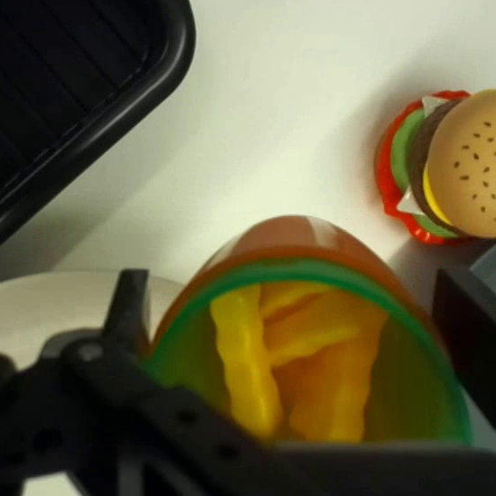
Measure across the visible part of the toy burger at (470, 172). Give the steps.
Real size ≈ 6.6 cm
Opposite edges: (461, 91), (477, 236)
Size in the image = √((477 - 461)² + (236 - 91)²) = 146 px
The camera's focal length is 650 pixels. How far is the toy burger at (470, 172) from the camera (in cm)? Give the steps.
Depth = focal length · real size / size in the image = 650 · 6.6 / 146 = 29.4 cm
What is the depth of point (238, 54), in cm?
31.7
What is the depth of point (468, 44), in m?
0.34
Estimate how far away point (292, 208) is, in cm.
32.8
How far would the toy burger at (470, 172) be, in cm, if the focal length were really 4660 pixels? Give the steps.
Depth = focal length · real size / size in the image = 4660 · 6.6 / 146 = 210.7 cm
